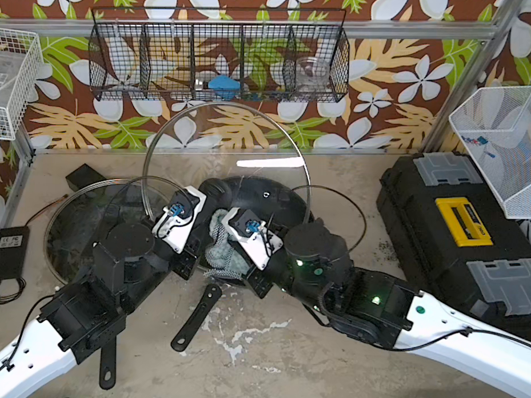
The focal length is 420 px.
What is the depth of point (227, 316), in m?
0.918
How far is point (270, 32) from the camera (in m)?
0.942
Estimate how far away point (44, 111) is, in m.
1.163
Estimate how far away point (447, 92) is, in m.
1.120
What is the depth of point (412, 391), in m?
0.828
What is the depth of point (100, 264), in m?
0.487
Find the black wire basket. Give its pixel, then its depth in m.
(195, 55), 0.990 m
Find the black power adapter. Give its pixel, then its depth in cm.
(8, 262), 99.8 cm
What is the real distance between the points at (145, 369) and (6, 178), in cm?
66.7
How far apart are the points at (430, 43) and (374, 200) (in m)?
0.408
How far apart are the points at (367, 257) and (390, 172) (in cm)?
21.5
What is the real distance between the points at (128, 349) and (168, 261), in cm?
38.5
